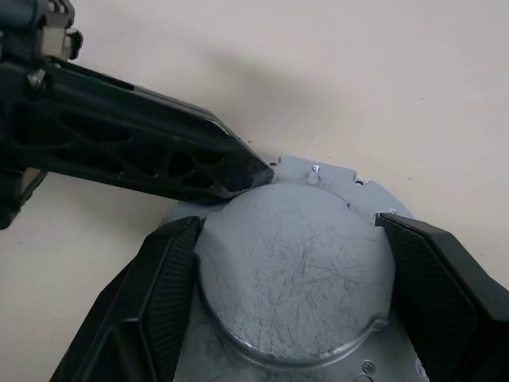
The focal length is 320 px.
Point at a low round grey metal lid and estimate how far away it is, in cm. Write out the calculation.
Pixel: (297, 268)
Edge pixels: (202, 288), (392, 258)
Span in pixels = sqrt((392 - 202)^2 + (288 - 258)^2) = 192 px
Actual span ≈ 5.2 cm
Distance = focal length * actual span / span in pixels = 320 * 5.2 / 192 = 8.7 cm
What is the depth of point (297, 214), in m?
0.094
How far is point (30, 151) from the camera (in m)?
0.079
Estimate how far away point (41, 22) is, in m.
0.071
